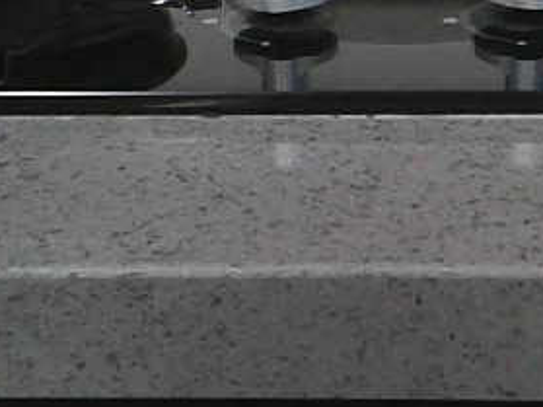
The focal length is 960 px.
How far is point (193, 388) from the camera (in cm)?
24.5
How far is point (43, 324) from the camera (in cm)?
23.8
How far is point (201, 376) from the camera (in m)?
0.244
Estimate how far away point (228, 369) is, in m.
0.242
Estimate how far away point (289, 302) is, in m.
0.234
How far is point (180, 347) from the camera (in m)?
0.240
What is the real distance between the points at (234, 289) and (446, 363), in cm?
5.6
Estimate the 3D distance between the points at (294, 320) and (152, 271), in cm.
3.7
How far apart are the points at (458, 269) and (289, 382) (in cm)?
5.4
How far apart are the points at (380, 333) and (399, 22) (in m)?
0.193
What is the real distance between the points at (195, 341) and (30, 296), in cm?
4.2
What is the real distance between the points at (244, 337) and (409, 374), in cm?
4.3
